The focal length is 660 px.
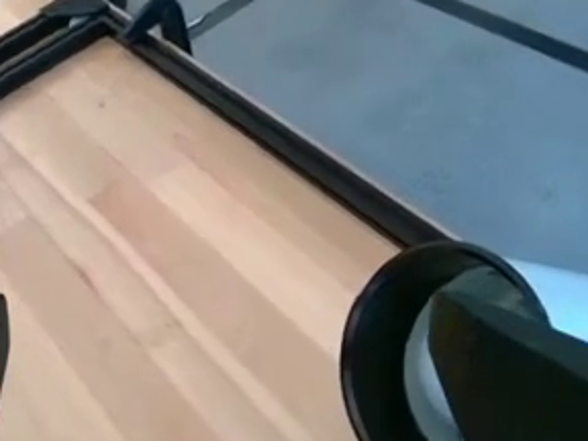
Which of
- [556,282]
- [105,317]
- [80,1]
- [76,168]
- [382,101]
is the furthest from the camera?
[382,101]

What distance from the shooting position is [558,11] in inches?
80.42

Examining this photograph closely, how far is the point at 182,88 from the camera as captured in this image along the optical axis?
64.5cm

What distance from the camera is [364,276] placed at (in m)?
0.504

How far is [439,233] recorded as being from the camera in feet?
1.658

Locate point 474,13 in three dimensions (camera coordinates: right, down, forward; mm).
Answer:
(514, -608, 2063)

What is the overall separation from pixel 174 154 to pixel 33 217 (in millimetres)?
138

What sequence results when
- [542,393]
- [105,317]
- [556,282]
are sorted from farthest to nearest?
[105,317] → [556,282] → [542,393]

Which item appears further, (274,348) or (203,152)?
(203,152)

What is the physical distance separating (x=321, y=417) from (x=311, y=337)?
0.188 ft

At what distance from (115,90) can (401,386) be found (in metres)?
0.437

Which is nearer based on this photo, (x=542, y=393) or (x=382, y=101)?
(x=542, y=393)

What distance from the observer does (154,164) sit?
1.918 ft

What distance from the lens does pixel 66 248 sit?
0.532m

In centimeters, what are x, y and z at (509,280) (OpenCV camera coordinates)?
(8.7, 2.5, 29.7)

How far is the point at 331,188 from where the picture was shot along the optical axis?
545 mm

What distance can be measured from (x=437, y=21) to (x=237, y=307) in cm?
175.0

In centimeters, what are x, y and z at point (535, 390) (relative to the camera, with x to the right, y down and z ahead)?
(2.9, 2.1, 8.9)

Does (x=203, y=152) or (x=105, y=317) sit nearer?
(x=105, y=317)

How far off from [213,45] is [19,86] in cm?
144.2

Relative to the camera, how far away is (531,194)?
1645mm

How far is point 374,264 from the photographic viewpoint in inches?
20.13

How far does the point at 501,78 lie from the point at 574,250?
21.90 inches
